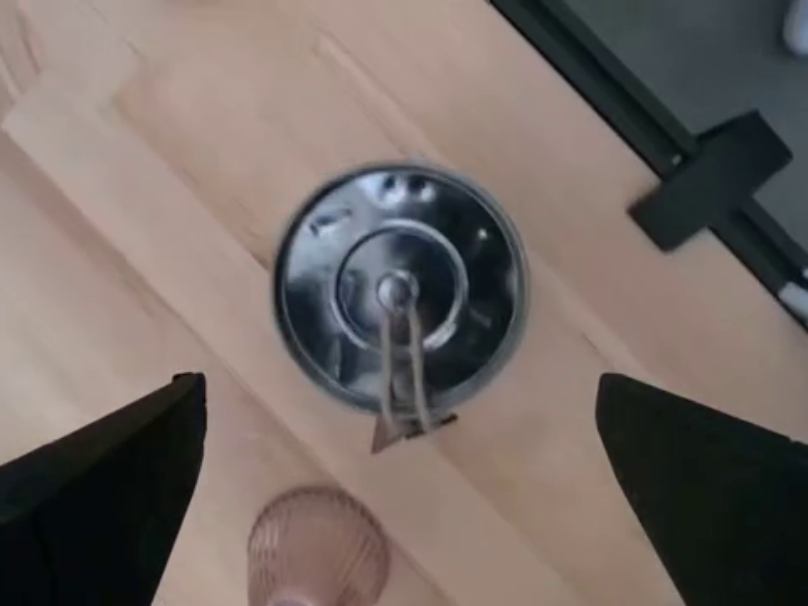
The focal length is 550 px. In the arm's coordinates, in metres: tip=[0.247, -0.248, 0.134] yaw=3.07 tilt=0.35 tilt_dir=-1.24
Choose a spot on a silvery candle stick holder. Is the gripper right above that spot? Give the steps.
Silvery candle stick holder: at (396, 288)
Where the gripper would land: (420, 367)
Error right in the picture ≈ -0.008 m
Error up in the picture ≈ 0.023 m
Picture right, in the arm's axes = (cos(yaw), sin(yaw)) = (cos(3.07), sin(3.07)) = (-0.997, 0.072)
Picture up, in the arm's axes = (-sin(yaw), cos(yaw)) = (-0.072, -0.997)
Move = error right × picture right + error up × picture up = -0.008 × (-0.997, 0.072) + 0.023 × (-0.072, -0.997) = (0.006, -0.024) m
Target = tip + move = (0.247, -0.248) + (0.006, -0.024) = (0.253, -0.272) m
Length of the move = √(0.006² + (-0.024)²) = 0.025 m
Lined up (within 0.02 m)? 0.025 ≥ 0.02, so no
